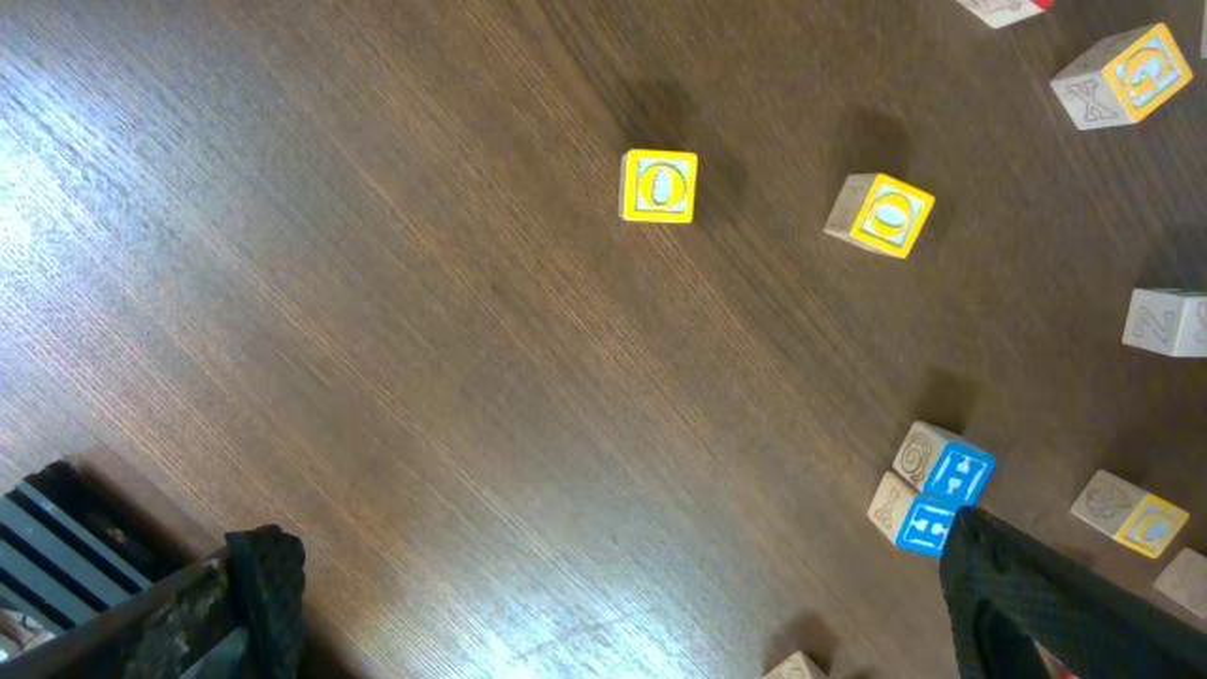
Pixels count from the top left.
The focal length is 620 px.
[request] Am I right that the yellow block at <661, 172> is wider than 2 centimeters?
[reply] yes
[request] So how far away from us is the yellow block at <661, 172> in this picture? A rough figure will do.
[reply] 27 centimeters
